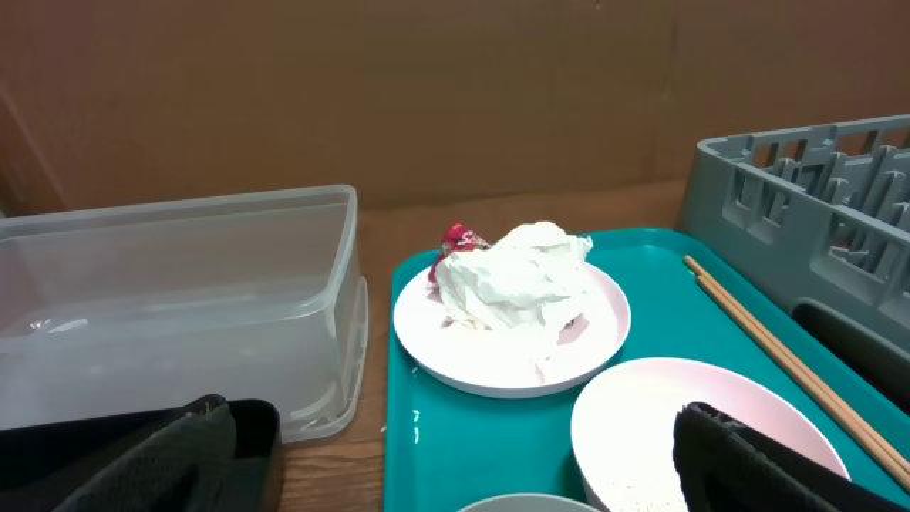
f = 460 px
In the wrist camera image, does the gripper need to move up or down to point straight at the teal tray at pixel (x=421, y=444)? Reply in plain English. For pointing at the teal tray at pixel (x=421, y=444), the required shift in the wrist image is down.
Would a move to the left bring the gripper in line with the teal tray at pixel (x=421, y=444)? Yes.
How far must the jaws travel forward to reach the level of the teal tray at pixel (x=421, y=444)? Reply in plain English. The approach depth from the fingertips to the teal tray at pixel (x=421, y=444) is about 0.133 m.
